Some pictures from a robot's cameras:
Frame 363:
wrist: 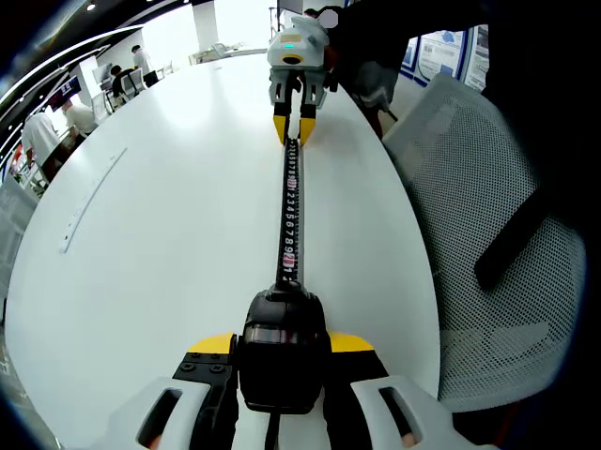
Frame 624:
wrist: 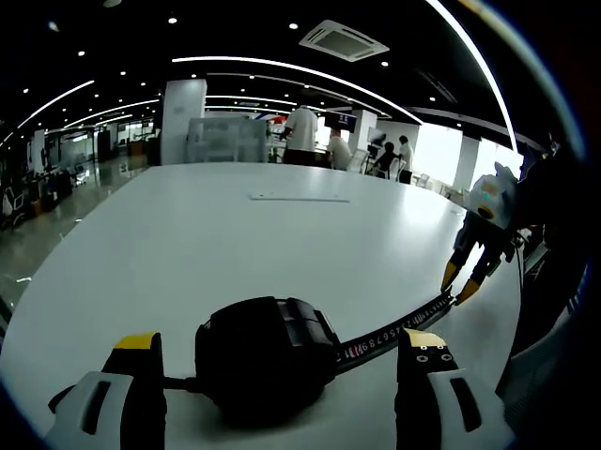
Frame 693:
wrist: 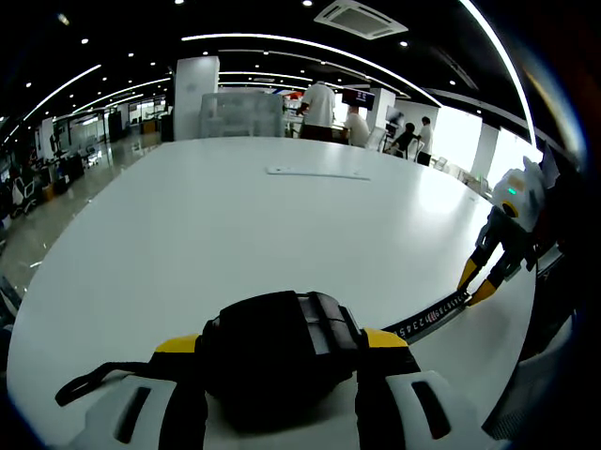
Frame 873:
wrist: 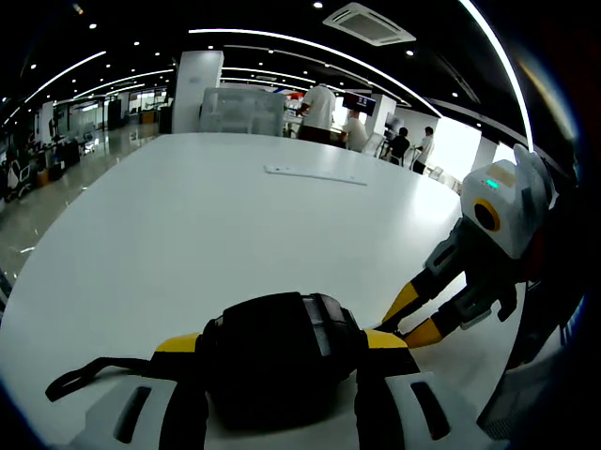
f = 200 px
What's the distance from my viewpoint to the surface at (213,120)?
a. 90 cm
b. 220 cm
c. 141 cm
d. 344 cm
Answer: a. 90 cm
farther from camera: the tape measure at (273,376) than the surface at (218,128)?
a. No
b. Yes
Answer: a. No
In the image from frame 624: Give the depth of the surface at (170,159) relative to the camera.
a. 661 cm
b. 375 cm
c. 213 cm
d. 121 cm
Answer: b. 375 cm
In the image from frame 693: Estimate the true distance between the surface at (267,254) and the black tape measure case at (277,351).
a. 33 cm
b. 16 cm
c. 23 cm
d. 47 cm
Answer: b. 16 cm
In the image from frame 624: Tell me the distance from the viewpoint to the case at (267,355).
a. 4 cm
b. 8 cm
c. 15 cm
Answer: b. 8 cm
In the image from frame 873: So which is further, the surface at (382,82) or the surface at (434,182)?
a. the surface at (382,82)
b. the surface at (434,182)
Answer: a. the surface at (382,82)
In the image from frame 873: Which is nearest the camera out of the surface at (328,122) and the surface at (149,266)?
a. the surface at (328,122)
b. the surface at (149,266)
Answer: b. the surface at (149,266)
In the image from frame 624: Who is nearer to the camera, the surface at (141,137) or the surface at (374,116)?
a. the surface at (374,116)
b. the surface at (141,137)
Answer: b. the surface at (141,137)
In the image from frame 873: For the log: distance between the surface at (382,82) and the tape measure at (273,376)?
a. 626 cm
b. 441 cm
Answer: a. 626 cm
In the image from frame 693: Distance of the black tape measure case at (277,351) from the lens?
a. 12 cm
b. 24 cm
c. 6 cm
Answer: c. 6 cm
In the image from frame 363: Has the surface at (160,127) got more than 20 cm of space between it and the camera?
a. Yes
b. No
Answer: a. Yes
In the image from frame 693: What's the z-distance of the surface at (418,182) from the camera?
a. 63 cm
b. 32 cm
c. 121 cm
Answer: a. 63 cm
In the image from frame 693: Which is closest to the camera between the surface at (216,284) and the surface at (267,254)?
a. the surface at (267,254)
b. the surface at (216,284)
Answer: b. the surface at (216,284)
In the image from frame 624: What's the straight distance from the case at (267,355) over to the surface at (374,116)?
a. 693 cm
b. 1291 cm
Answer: a. 693 cm
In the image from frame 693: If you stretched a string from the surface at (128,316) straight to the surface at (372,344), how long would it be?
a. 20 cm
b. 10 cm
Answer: a. 20 cm
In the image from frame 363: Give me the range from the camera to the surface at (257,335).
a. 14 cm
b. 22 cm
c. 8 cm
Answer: c. 8 cm
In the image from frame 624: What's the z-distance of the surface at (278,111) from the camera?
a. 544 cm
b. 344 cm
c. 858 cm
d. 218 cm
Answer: a. 544 cm
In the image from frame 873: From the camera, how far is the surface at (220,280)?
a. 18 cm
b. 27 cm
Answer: a. 18 cm
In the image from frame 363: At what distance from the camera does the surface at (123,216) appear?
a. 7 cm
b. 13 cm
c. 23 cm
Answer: c. 23 cm
